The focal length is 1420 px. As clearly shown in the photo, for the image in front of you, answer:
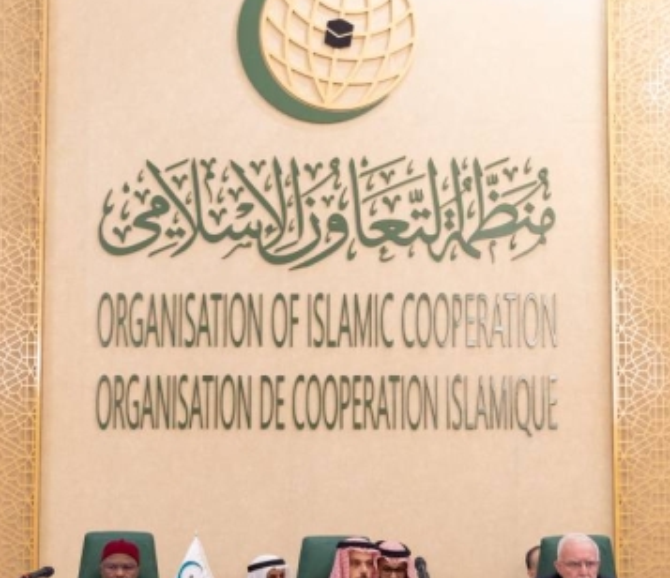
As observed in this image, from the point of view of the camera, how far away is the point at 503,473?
6.23 meters

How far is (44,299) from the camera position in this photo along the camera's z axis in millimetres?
6337

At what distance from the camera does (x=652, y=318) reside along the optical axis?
633cm

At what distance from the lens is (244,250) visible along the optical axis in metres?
6.37

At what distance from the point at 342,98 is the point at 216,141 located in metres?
0.60

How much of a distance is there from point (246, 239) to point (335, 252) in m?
0.40

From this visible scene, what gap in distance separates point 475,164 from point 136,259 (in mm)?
1589

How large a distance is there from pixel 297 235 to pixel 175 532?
4.68 ft

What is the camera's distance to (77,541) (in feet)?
20.2

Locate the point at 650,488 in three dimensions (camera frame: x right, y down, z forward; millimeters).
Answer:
(1383, 877, 6205)

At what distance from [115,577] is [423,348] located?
182 centimetres

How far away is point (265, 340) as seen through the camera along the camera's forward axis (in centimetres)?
631

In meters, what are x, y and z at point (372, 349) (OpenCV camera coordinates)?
(0.17, 0.27, 6.32)

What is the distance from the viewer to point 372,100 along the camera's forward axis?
647cm

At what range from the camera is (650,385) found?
6291 millimetres

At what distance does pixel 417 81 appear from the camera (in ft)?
21.3

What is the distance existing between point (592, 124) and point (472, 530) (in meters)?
1.91

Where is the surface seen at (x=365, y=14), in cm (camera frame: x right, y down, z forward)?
(14, -125, 653)
